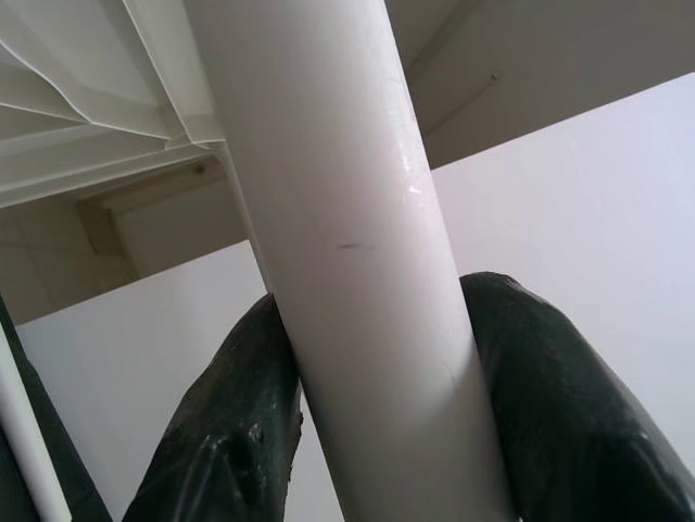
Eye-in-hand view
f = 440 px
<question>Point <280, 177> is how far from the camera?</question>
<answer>About 0.068 m from the camera.</answer>
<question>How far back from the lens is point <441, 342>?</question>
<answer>The depth is 0.069 m.</answer>
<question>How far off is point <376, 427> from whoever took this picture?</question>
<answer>Point <376, 427> sits about 0.070 m away.</answer>
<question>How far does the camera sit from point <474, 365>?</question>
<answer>0.071 m or so.</answer>
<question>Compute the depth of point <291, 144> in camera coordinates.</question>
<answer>Estimated at 0.066 m.</answer>
